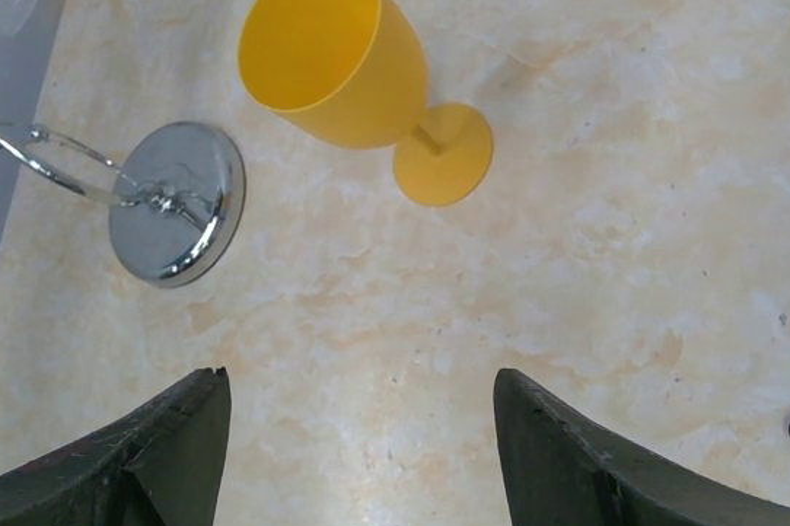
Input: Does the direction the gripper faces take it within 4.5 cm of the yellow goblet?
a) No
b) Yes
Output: a) No
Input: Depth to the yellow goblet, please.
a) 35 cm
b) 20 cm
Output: a) 35 cm
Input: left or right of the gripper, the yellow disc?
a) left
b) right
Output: b) right
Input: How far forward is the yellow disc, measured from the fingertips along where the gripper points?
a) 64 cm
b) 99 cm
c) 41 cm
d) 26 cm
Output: d) 26 cm
